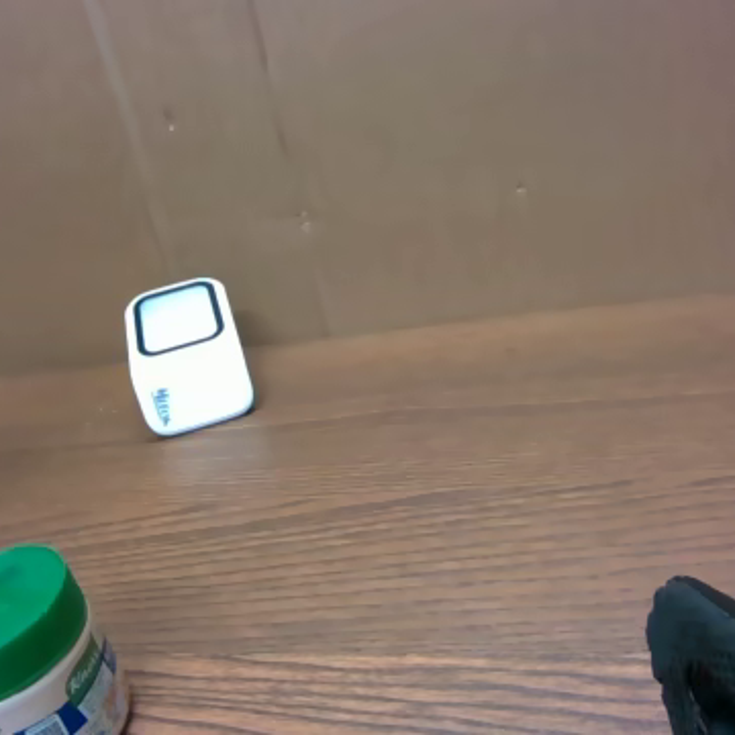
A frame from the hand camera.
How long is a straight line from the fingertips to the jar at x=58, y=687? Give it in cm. about 21.2cm
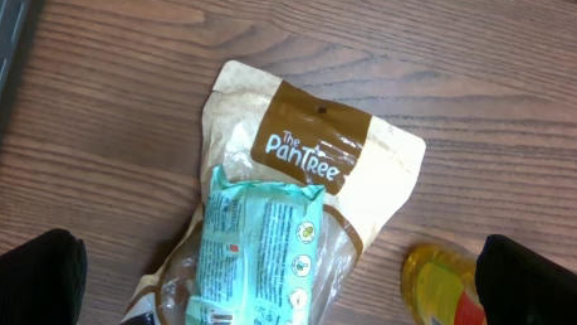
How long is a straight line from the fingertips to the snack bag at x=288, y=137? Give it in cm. about 17.6cm
